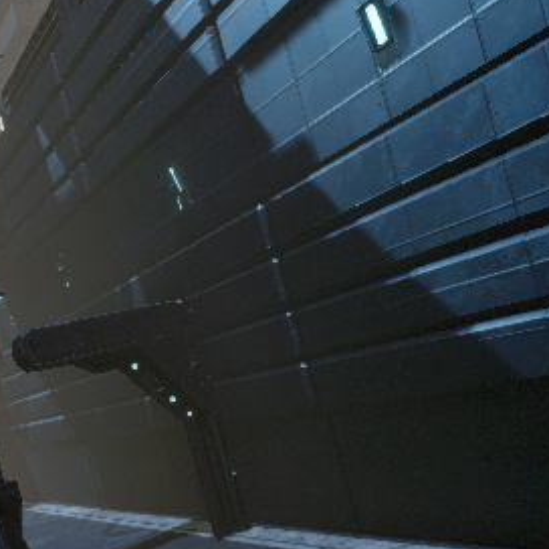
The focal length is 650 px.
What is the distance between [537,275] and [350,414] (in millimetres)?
4074

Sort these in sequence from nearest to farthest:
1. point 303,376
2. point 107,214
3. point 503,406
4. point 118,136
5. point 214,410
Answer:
point 503,406
point 303,376
point 214,410
point 118,136
point 107,214

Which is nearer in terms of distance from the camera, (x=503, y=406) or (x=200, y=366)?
(x=503, y=406)

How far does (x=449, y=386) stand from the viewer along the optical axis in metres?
8.78

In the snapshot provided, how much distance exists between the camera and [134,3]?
13.3m

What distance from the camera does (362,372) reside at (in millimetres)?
9940

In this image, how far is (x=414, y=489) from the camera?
971 cm

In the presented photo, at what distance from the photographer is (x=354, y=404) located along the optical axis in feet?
33.7

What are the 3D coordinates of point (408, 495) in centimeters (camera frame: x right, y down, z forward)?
(208, 348, 982)

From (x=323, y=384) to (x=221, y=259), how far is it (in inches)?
128

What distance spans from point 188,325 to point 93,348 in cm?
213

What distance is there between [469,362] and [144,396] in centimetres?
967

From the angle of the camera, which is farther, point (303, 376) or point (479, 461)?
point (303, 376)

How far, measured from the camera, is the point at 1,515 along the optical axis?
9865mm

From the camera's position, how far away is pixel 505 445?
334 inches

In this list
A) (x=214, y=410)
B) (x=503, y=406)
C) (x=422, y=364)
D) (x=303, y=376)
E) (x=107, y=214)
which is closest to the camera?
(x=503, y=406)

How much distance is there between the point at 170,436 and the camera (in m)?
15.3

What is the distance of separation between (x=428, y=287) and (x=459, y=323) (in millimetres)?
635

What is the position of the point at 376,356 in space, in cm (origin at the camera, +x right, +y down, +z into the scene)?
(151, 128, 969)

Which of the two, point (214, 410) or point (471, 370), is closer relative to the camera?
point (471, 370)

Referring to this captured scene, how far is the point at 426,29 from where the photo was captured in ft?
28.5

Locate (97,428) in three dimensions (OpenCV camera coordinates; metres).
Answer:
(-5.12, 4.52, 17.98)

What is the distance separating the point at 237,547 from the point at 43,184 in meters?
11.5
